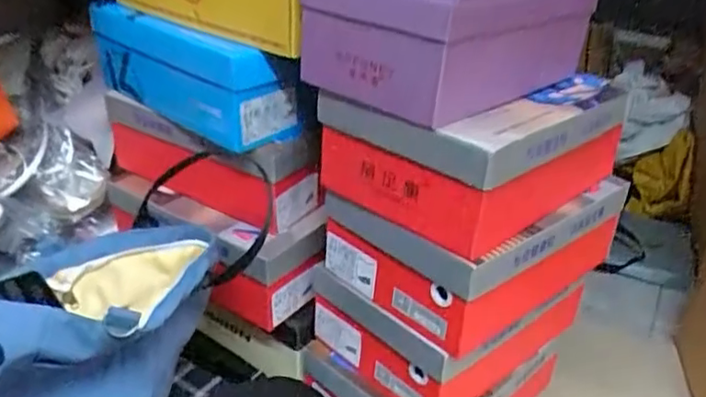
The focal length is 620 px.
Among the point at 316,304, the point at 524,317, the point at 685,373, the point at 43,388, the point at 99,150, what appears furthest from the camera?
the point at 685,373

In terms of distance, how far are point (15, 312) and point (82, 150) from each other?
44.2 centimetres

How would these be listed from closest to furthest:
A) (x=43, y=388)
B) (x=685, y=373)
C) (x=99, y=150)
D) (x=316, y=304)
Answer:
(x=43, y=388), (x=316, y=304), (x=99, y=150), (x=685, y=373)

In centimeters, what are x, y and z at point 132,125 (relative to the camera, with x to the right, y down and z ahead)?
(-29.6, -9.8, 82.9)

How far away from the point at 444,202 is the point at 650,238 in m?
1.425

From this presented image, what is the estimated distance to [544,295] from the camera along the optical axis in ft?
2.253

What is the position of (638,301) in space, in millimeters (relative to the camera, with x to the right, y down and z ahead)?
(720, 261, 1553)

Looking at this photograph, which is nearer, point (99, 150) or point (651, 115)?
point (99, 150)

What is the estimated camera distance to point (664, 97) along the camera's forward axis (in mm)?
1642

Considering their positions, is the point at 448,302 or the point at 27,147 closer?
the point at 448,302

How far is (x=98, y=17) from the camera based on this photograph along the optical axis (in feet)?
2.663

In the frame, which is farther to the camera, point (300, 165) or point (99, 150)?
point (99, 150)

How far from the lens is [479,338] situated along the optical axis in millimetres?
619

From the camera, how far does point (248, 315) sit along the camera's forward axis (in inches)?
30.64

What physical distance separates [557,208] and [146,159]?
21.28 inches

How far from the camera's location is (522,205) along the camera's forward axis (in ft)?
1.966

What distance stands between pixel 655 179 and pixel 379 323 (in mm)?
1337

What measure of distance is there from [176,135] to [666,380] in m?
1.048

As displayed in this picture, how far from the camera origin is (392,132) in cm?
58.7

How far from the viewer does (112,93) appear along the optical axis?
843 millimetres

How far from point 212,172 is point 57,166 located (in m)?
0.264

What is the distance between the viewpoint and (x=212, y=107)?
707 mm

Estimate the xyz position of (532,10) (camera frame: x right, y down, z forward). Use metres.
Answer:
(0.172, -0.180, 0.590)
